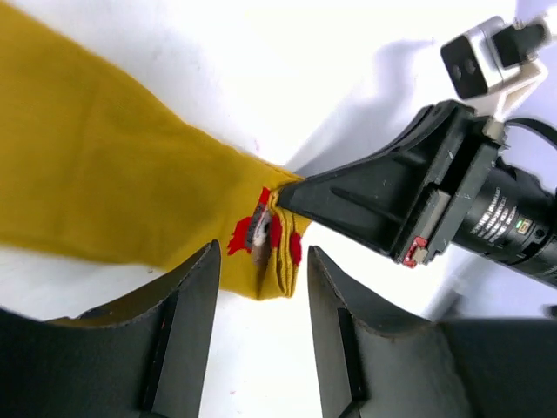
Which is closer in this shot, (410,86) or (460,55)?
(460,55)

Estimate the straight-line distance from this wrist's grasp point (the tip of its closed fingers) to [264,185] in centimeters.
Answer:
7.3

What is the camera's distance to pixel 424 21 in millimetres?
326

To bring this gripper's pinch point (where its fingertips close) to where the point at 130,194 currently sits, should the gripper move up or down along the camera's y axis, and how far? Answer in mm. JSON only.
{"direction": "up", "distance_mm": 26}

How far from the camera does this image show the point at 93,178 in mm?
150

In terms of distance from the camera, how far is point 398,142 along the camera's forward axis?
0.726 feet

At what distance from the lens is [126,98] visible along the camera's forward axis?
0.150 meters

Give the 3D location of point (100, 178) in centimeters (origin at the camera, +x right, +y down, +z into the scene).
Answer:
(-7.9, -1.5, 15.2)

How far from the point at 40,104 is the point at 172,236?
83mm

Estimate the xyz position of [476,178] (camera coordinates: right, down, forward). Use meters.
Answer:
(0.111, -0.018, 0.189)

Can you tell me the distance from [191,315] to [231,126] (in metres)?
0.129

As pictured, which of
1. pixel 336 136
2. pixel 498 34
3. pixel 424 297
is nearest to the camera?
pixel 498 34

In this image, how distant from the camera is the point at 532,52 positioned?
0.197m

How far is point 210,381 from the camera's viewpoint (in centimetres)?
23.5

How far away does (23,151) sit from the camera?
0.130 m

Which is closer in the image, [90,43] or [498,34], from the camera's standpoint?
[90,43]

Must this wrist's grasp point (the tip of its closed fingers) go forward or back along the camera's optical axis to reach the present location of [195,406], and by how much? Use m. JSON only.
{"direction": "back", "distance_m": 0.042}

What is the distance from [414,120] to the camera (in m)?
0.230

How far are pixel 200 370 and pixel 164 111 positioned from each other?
11.8 cm

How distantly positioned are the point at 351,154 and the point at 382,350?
25.9 centimetres

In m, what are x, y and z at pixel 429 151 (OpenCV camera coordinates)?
(0.090, -0.036, 0.201)

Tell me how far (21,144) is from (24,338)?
119mm

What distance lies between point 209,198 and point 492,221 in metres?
0.168

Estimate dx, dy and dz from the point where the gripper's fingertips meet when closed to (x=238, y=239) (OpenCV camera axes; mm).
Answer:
(-18, 0, 62)

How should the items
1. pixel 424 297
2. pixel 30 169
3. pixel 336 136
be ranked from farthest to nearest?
1. pixel 424 297
2. pixel 336 136
3. pixel 30 169

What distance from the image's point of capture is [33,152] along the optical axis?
5.20 inches
